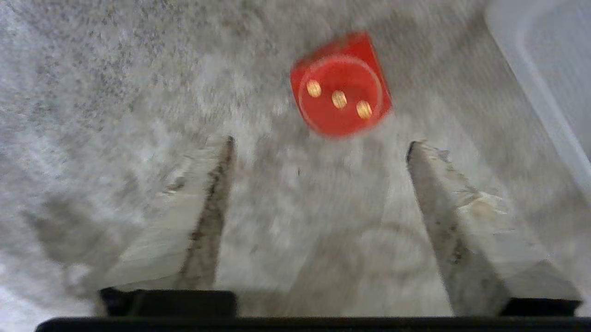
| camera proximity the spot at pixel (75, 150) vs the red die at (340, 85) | The red die at (340, 85) |
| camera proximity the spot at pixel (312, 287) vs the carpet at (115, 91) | The carpet at (115, 91) |
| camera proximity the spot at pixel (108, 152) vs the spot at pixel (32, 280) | The spot at pixel (108, 152) |
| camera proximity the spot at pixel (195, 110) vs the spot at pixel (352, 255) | The spot at pixel (195, 110) |
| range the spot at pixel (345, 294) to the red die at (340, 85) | 253 millimetres |
